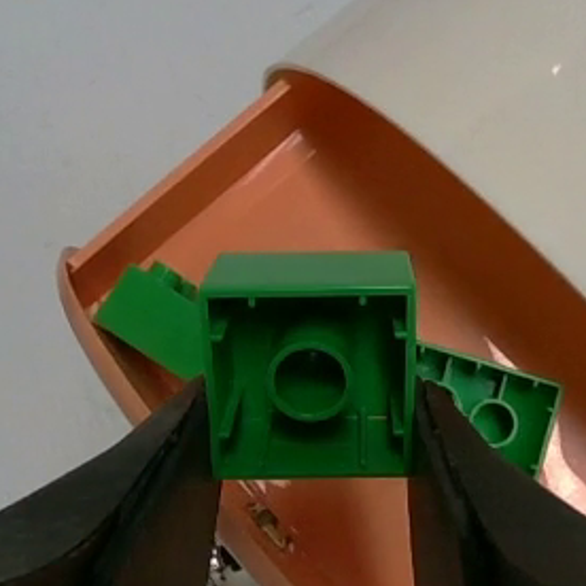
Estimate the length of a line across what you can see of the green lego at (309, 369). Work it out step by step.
Actual span ≈ 3.6 cm
Edges: (306, 253), (312, 476)
Span in pixels = √((312 − 306)² + (476 − 253)²) = 223 px
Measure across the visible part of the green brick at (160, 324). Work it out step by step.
Actual span ≈ 2.4 cm
Edges: (142, 352), (188, 283)
Span in pixels = √((188 − 142)² + (352 − 283)²) = 83 px
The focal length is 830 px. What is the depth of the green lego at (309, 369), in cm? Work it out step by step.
Depth = focal length × actual span ÷ span in pixels = 830 × 3.6 ÷ 223 = 13.4 cm
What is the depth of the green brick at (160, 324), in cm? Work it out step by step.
Depth = focal length × actual span ÷ span in pixels = 830 × 2.4 ÷ 83 = 24.0 cm
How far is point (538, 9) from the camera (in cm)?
20.3
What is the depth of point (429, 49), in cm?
20.6
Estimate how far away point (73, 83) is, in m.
0.477
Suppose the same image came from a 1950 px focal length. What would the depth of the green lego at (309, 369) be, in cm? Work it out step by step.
Depth = focal length × actual span ÷ span in pixels = 1950 × 3.6 ÷ 223 = 31.5 cm
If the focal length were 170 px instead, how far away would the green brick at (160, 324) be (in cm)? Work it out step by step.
Depth = focal length × actual span ÷ span in pixels = 170 × 2.4 ÷ 83 = 4.9 cm
